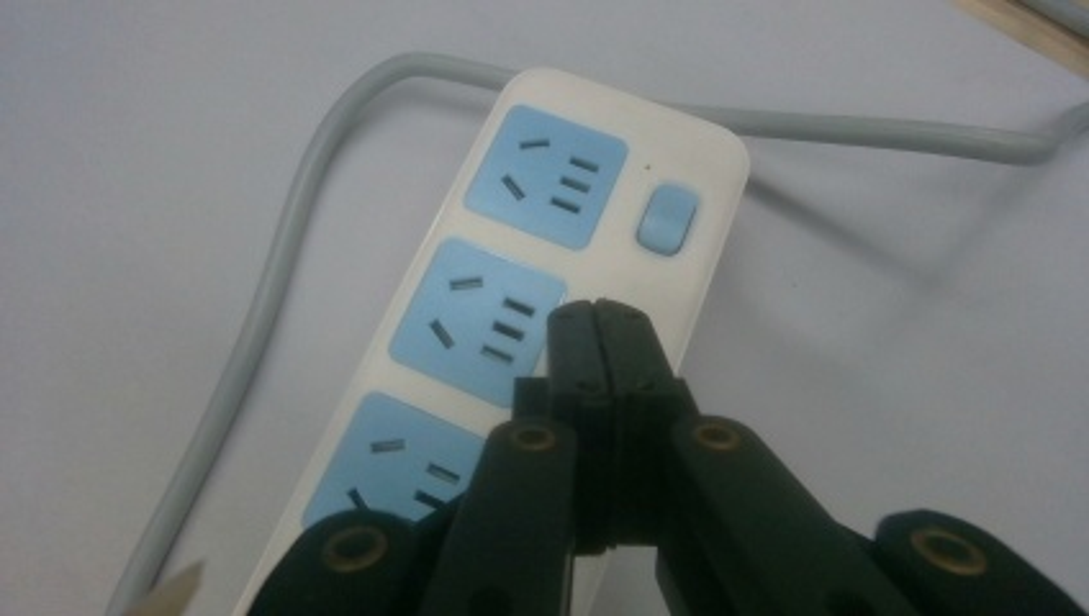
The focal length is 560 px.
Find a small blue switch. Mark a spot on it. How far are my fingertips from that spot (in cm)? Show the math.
Where the fingertips would meet: pixel (587, 340), depth ≈ 11.2 cm
Small blue switch: pixel (674, 201), depth ≈ 14.2 cm
Ahead = object depth - fingertip depth = 14.2 - 11.2 = 3.0 cm
Right of the fingertips ≈ 2.4 cm
Down from the fingertips ≈ -3.4 cm
Distance = √(ahead² + right² + down²) = √(3.0² + 2.4² + (-3.4)²) = 5.1 cm
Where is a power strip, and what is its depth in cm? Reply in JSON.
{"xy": [586, 211], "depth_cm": 14.3}
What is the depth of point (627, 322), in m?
0.100
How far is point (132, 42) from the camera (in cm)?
19.7
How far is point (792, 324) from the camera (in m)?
0.164
